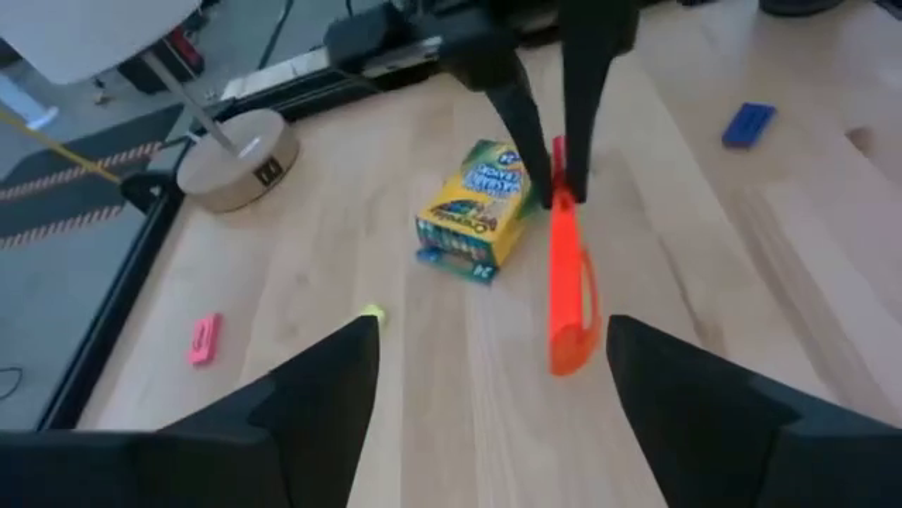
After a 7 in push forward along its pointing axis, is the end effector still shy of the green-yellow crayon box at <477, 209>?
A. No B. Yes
B
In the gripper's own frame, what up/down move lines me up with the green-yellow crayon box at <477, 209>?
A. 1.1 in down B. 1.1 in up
A
